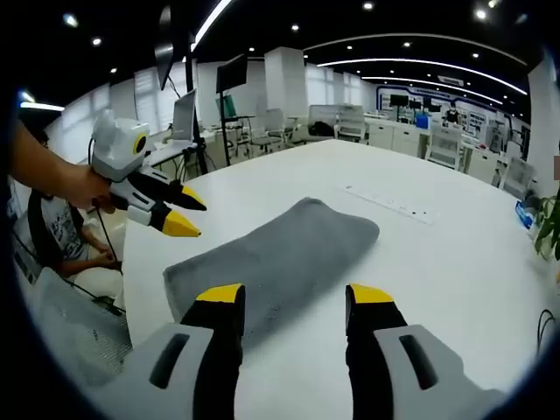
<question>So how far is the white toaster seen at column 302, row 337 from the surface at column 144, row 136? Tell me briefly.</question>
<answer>I can't see the white toaster here.</answer>
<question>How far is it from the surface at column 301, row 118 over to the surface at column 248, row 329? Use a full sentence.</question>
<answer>The distance separating the surface at column 301, row 118 and the surface at column 248, row 329 is roughly 381.2 cm.</answer>
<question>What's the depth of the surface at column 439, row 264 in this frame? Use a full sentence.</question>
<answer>From where the picture was taken, the surface at column 439, row 264 is about 23.4 cm away.</answer>
